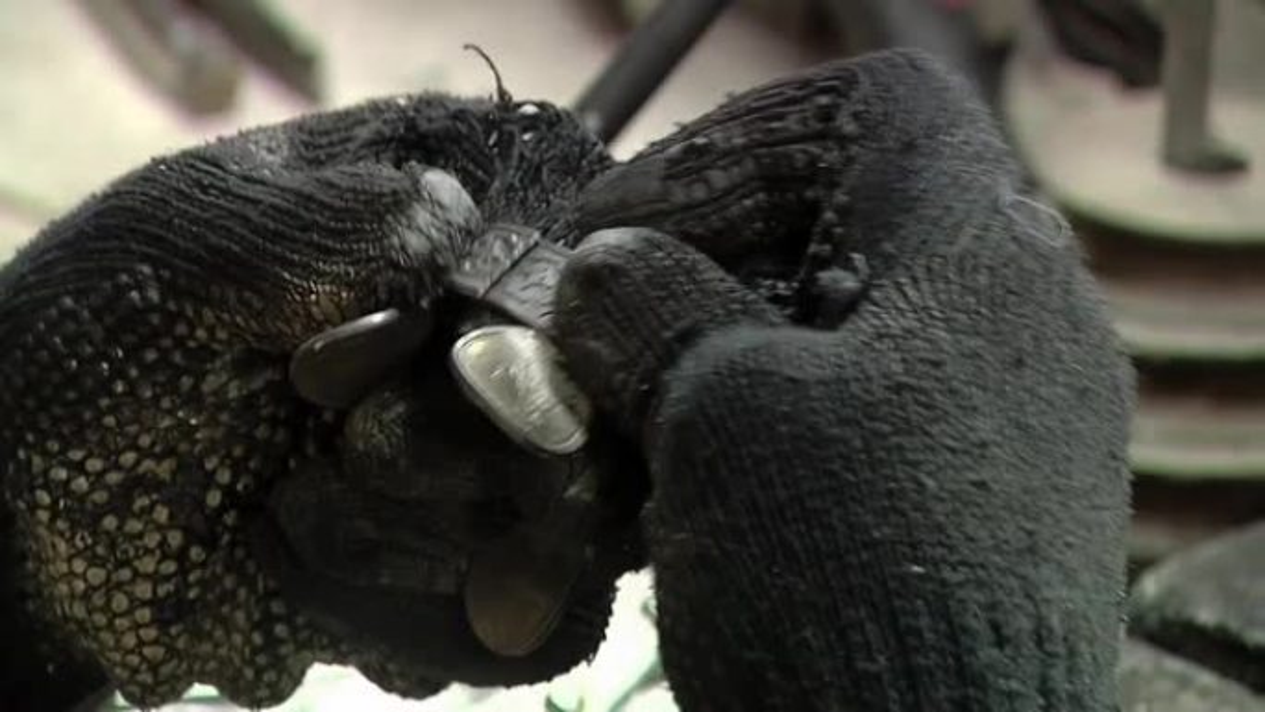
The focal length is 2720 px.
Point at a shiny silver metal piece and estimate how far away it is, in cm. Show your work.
Position in the image: (522, 387)
Edge pixels: (466, 333), (583, 446)
Span in pixels = √((583 - 466)² + (446 - 333)²) = 163 px
Real span ≈ 2.5 cm
Depth = focal length × real span / span in pixels = 2720 × 2.5 / 163 = 41.7 cm
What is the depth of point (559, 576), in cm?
43.8
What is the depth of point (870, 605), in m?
0.380
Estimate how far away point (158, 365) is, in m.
0.460
